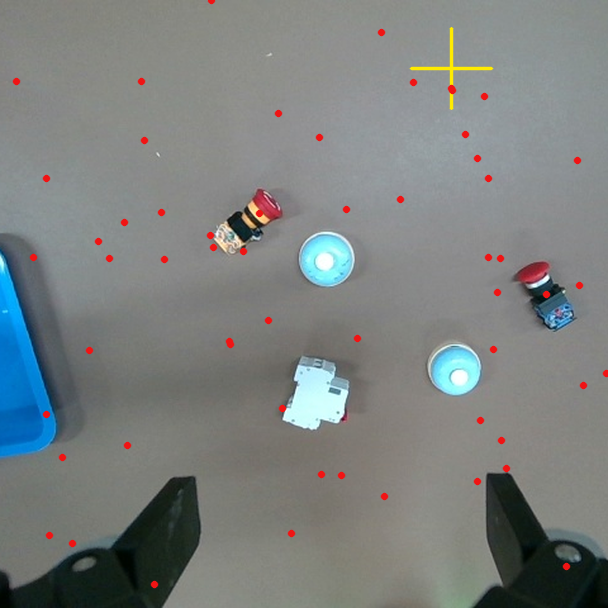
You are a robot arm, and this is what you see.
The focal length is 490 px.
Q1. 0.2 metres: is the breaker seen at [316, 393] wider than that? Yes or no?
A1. No.

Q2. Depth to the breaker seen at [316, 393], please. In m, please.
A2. Approx. 0.579 metres.

